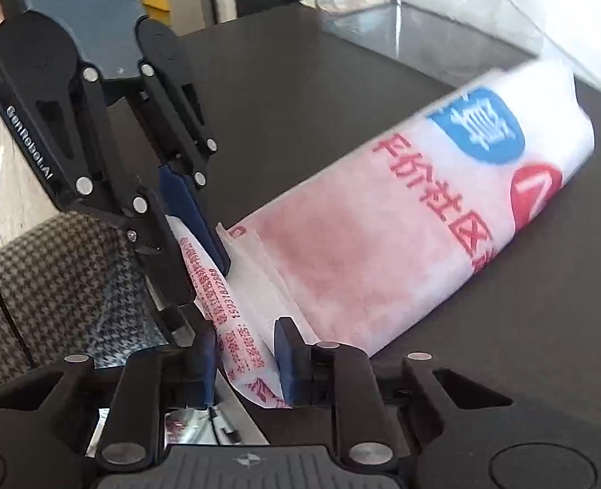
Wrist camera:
Q1. distance from camera to the spot at (402, 217)? Reply in plain English.
A1. The depth is 219 mm.

Q2. checking depth order, the spot at (400, 279) or the spot at (267, 483) nearer the camera? Reply in plain English.
A2. The spot at (267, 483) is nearer.

Q3. i need the depth for the spot at (54, 407)
Reply in plain English.
A3. It's about 64 mm away.

Q4. Give me the range from the camera to the spot at (133, 395). Reply in plain English.
A4. About 74 mm.

Q5. Checking: how far is the spot at (66, 29) from the spot at (37, 384)? Reply in plain English.
A5. I'd say 126 mm.

Q6. Depth estimate for the spot at (37, 384), please. Reply in plain English.
A6. 73 mm.

Q7. How much distance lies between the spot at (400, 279) and the spot at (133, 395), point to point? Reply in plain English.
A7. About 158 mm, straight-line.

